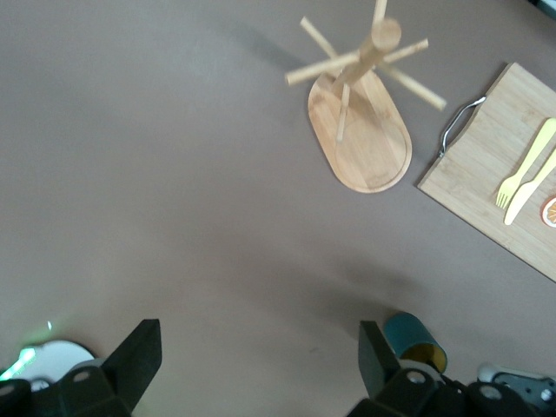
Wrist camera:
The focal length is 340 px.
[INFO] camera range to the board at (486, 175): 0.557 meters
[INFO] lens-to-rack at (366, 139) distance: 0.560 meters
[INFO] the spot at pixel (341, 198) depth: 0.588 meters
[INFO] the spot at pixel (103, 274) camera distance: 0.629 meters
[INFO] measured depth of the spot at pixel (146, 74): 0.555 meters
